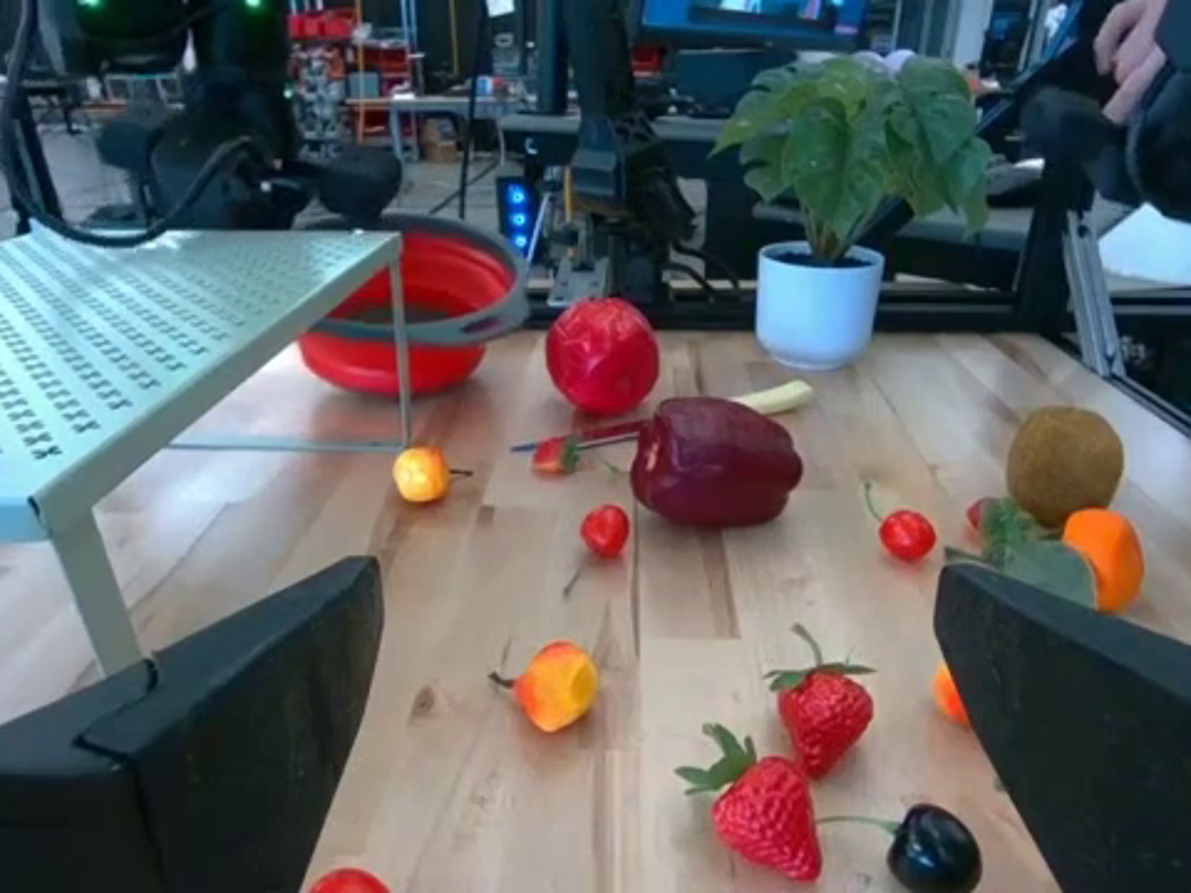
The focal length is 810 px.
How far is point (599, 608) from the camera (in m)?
0.37
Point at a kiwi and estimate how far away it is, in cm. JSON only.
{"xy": [1065, 455], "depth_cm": 42.0}
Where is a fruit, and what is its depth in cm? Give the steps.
Pixel: (601, 350)
Edge pixels: (602, 298), (602, 413)
Apparent size = 413 - 298 = 115 px
Real size: about 7.8 cm
Distance from the camera = focal length * real size / apparent size = 810 * 7.8 / 115 = 54.9 cm
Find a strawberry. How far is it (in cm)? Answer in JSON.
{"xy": [762, 814], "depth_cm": 23.8}
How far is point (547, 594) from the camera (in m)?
0.38
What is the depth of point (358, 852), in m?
0.26
